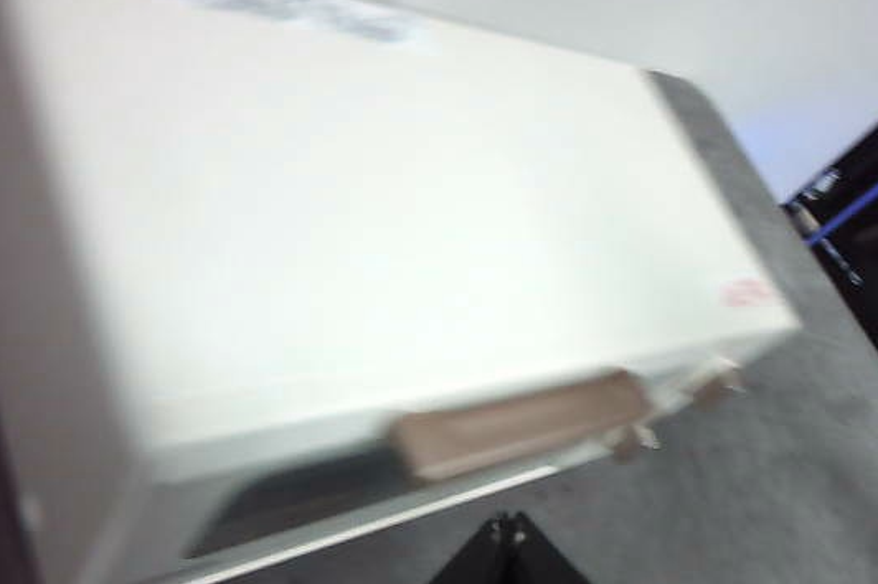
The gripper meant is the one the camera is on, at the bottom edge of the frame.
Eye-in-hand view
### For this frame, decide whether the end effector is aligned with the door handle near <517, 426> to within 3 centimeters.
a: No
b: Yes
a

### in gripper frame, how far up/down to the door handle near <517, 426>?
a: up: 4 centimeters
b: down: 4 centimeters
b

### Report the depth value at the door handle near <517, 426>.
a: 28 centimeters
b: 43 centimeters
a

